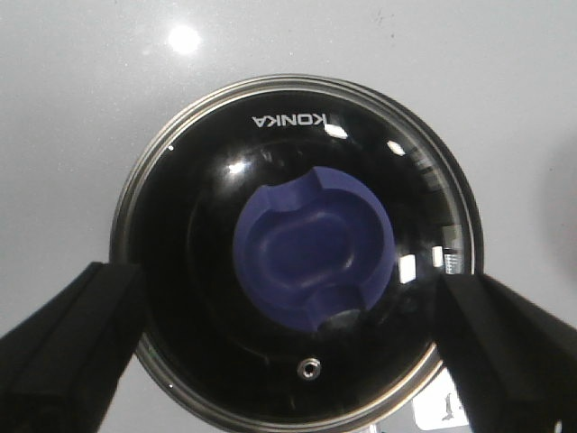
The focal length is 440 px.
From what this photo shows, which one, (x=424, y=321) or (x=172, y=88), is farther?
(x=172, y=88)

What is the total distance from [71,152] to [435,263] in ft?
0.804

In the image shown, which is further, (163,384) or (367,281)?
(163,384)

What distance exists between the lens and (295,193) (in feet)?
0.554

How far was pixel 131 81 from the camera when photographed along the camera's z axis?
310 millimetres

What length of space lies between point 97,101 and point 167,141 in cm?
12.3

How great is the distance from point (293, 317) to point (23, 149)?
0.794 ft

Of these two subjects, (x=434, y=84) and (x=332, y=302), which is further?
(x=434, y=84)

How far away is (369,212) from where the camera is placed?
0.166m

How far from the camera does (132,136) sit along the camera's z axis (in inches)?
12.05

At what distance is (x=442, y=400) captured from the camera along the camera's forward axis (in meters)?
0.293

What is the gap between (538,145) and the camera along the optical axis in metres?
0.315

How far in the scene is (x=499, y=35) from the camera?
32.3 centimetres

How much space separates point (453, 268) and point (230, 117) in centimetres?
13.0

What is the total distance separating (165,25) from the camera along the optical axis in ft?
1.035

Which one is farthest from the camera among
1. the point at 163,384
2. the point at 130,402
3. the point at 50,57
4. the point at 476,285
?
the point at 50,57

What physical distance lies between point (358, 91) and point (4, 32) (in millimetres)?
257

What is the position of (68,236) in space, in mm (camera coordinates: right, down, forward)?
(-148, 27, 298)

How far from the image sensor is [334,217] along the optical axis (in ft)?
0.559

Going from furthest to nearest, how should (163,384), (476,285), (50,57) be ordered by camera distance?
(50,57), (163,384), (476,285)

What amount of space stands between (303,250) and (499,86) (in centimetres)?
23.1

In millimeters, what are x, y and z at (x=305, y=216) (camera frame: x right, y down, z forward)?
(6, 7, 169)

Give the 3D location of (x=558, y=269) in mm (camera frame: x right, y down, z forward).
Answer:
(184, 50, 306)
